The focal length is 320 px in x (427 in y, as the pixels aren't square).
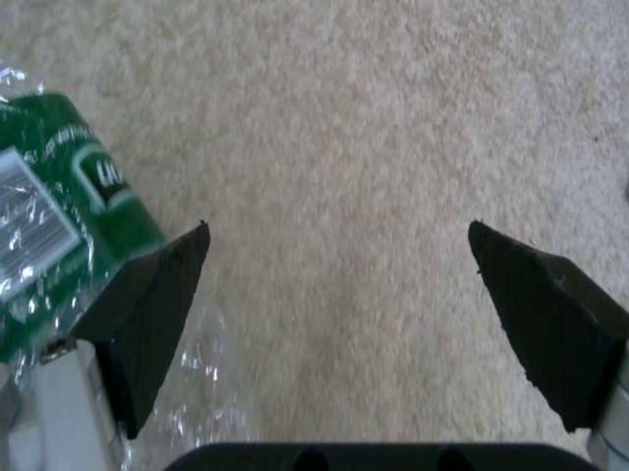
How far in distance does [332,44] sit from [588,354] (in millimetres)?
183

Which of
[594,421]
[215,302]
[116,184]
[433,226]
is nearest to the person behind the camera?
[594,421]

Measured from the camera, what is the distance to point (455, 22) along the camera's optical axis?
9.53 inches

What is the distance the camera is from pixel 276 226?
0.16m

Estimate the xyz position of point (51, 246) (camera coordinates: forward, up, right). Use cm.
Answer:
(9.6, -0.3, -7.9)

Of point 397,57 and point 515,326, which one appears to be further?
point 397,57

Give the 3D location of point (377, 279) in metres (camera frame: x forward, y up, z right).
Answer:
(0.168, -0.018, 0.035)

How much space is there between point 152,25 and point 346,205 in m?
0.13

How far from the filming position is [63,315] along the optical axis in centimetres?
9.4

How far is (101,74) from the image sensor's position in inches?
6.27

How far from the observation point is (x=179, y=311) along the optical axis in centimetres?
9.8

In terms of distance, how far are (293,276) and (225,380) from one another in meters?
0.05

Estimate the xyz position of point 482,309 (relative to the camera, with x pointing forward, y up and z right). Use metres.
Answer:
(0.179, -0.032, 0.098)

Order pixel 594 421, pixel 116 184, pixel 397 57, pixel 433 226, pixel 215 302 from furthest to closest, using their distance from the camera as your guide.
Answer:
1. pixel 397 57
2. pixel 433 226
3. pixel 215 302
4. pixel 116 184
5. pixel 594 421

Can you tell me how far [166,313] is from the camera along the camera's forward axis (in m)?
0.09

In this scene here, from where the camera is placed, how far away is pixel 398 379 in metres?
0.16

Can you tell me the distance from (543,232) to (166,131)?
236mm

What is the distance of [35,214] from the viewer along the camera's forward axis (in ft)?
0.32

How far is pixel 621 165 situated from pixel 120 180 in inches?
13.62

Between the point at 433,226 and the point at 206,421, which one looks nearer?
the point at 206,421

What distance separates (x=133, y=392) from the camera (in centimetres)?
7.4

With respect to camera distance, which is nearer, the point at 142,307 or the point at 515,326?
the point at 142,307

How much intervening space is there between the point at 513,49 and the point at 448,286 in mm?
175
